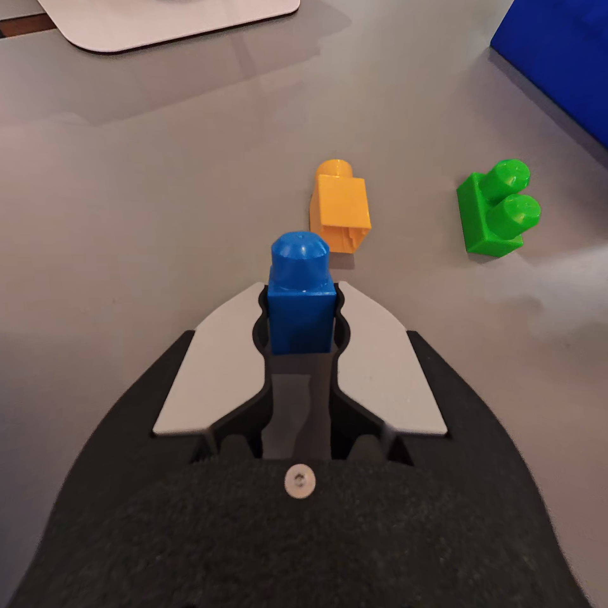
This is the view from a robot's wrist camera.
Query: I want the one farther from the camera, the orange one-stud block near [340, 207] or the blue one-stud block near [299, 296].
Result: the orange one-stud block
Query: I want the one farther from the camera, the surface at [18, 165] or the surface at [105, 27].
Result: the surface at [105, 27]
Query: I want the one farther from the camera, the surface at [202, 582] or the surface at [285, 419].
Result: the surface at [285, 419]
Query: I want the one farther from the camera, the surface at [51, 189] or the surface at [509, 250].
Result: the surface at [509, 250]
Query: i need the depth for the surface at [602, 533]
I need it in metres.
Result: 0.150 m
Query: What's the as-the-crow-flies distance from the orange one-stud block near [340, 207] to the surface at [602, 533], in metres?
Result: 0.247 m
